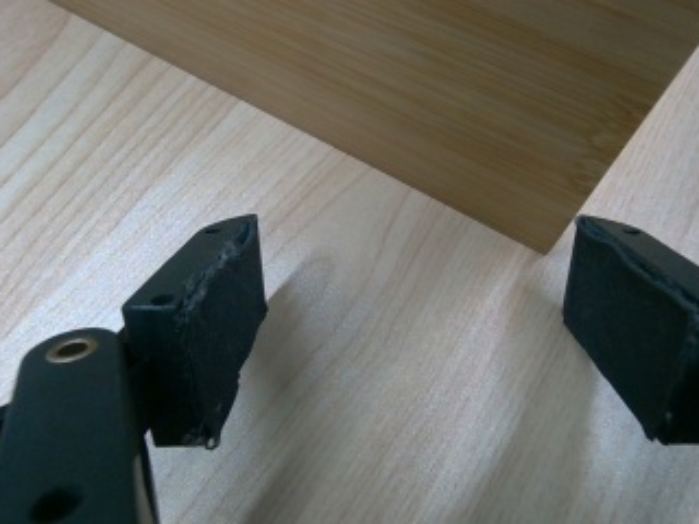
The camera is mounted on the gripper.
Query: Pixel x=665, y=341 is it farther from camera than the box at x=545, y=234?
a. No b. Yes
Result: a.
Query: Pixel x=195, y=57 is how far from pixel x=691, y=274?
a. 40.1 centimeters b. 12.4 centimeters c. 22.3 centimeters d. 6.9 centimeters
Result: b.
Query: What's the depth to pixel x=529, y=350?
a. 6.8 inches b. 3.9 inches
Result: b.
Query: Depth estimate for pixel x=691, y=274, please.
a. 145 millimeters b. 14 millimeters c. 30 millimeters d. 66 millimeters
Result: d.
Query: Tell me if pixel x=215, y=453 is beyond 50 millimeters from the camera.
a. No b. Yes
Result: b.
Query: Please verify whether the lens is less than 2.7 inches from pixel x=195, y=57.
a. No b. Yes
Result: a.
